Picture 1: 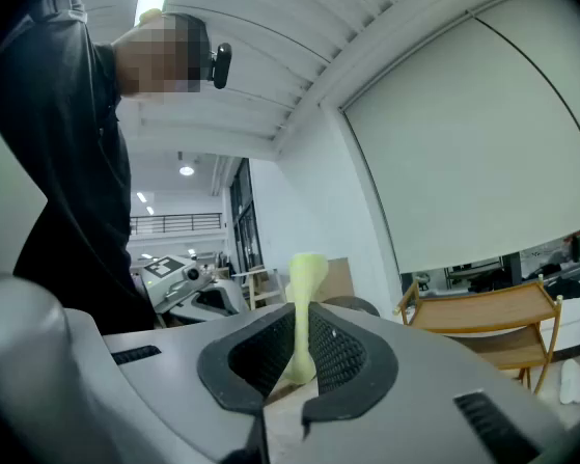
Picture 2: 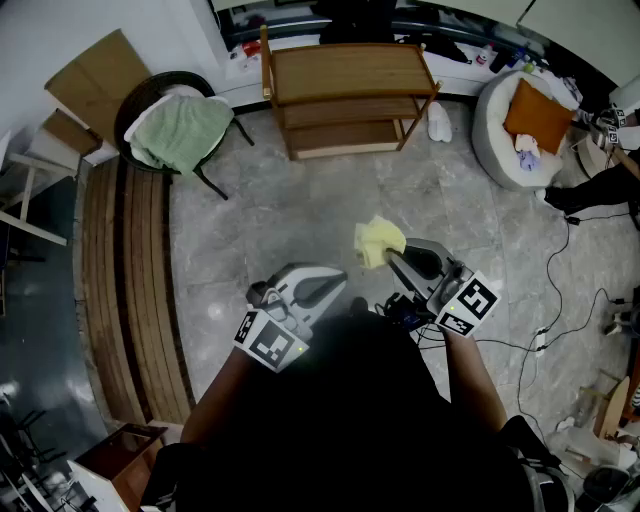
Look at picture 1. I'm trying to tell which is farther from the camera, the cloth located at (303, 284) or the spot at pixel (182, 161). the spot at pixel (182, 161)
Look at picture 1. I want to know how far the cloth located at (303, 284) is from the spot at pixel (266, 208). roughly 9.2 feet
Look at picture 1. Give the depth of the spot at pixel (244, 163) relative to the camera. roughly 16.3 feet
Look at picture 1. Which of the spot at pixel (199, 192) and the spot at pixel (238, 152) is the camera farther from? the spot at pixel (199, 192)
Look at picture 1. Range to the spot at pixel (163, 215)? roughly 18.7 feet
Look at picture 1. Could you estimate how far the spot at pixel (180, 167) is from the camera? roughly 16.3 feet
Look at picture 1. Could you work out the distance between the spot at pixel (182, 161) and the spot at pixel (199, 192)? roughly 6.7 feet
